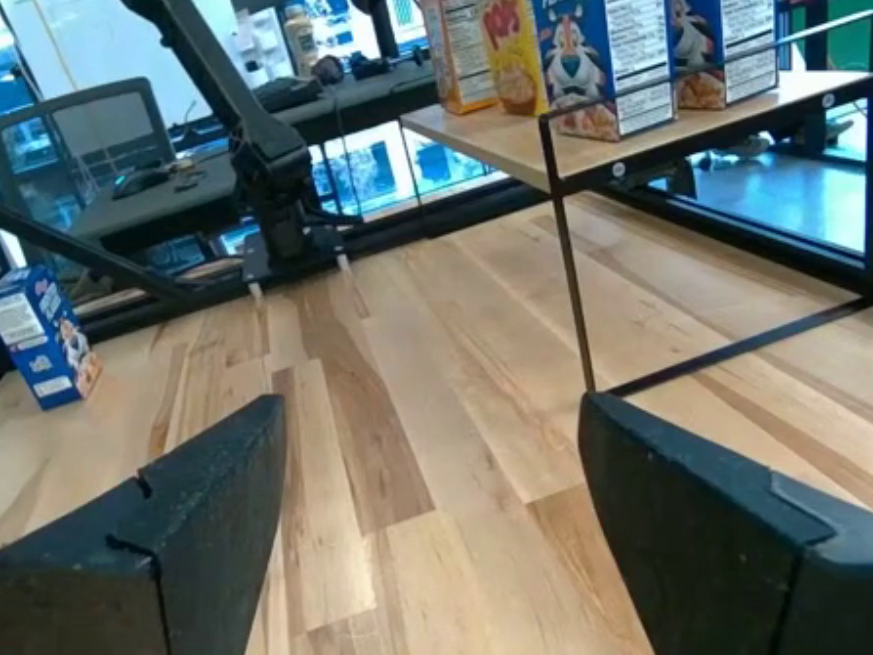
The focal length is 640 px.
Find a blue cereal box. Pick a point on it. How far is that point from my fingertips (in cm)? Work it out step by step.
Where the fingertips would meet: pixel (444, 418), depth ≈ 10.9 cm
Blue cereal box: pixel (28, 307), depth ≈ 56.2 cm
Forward = object depth − fingertip depth = 56.2 − 10.9 = 45.3 cm
Right of the fingertips ≈ -32.7 cm
Down from the fingertips ≈ -2.0 cm
Straight-line distance = √(forward² + right² + down²) = √(45.3² + (-32.7)² + (-2.0)²) = 55.9 cm
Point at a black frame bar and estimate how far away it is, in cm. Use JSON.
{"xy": [866, 90], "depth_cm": 35.3}
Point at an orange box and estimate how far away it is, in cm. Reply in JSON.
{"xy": [450, 6], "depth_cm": 55.9}
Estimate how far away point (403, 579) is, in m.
0.313
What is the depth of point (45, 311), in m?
0.585
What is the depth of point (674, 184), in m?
0.654
